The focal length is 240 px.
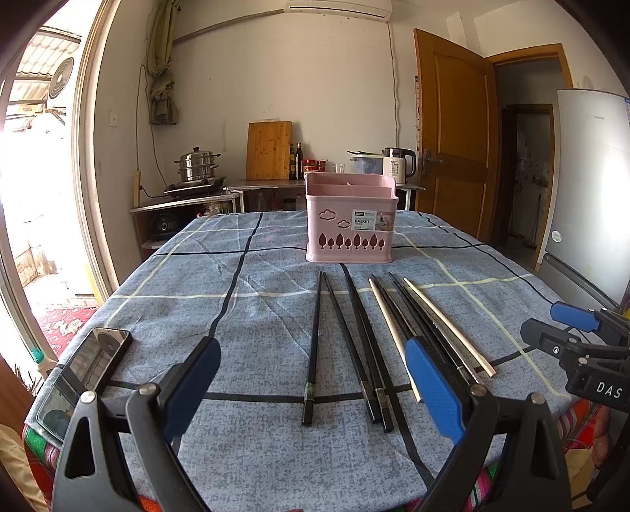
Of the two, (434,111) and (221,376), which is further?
(434,111)

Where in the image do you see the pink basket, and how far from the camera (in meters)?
(351, 221), 0.366 meters

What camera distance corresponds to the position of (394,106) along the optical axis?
1470 mm

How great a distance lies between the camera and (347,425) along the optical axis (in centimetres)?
14.4

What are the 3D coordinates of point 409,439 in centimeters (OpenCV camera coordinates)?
(6.8, 11.7, 12.9)

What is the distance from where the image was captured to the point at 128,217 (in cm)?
112.9

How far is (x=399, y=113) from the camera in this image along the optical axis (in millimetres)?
1495

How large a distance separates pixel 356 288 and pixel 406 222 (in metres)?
0.40

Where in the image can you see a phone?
(85,374)

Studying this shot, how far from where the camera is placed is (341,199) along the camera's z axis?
34.9 centimetres

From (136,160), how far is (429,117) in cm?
189.0

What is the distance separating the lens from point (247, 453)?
0.398 feet

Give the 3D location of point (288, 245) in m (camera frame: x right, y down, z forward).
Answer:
(-0.043, -0.048, 0.454)

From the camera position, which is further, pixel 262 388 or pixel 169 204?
pixel 169 204

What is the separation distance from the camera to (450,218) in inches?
60.63

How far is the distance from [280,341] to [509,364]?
239 millimetres

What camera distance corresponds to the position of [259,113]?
1.43 metres

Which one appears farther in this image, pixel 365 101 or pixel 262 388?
pixel 365 101

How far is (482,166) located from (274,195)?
158.1cm
